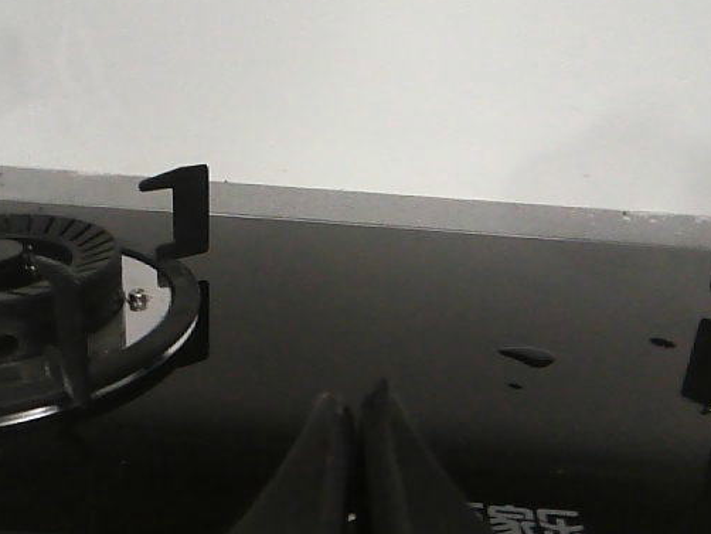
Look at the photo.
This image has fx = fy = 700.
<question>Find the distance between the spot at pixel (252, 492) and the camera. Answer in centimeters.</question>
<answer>Approximately 23.9 centimeters</answer>
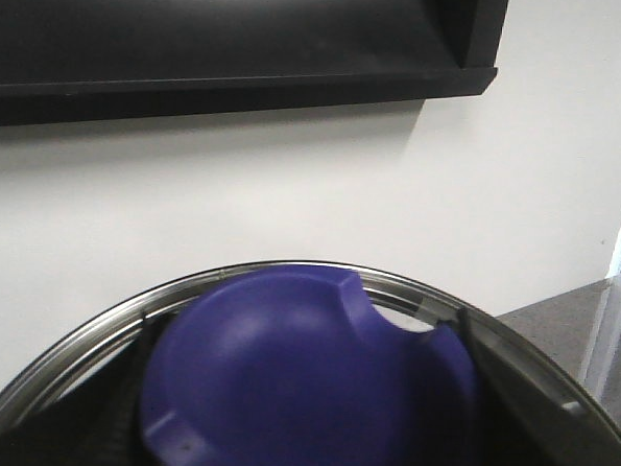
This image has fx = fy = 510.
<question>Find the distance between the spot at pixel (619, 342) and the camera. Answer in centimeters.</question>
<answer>Approximately 64.3 centimeters</answer>
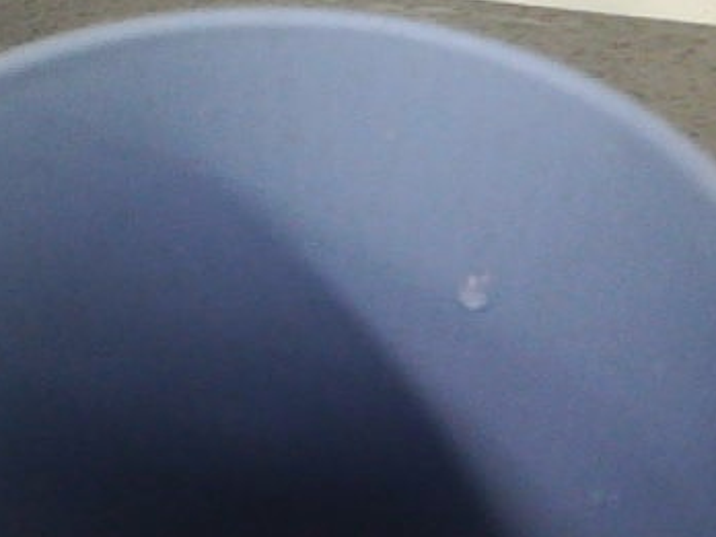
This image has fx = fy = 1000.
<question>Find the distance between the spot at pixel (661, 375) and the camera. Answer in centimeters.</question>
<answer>Approximately 9.2 centimeters</answer>
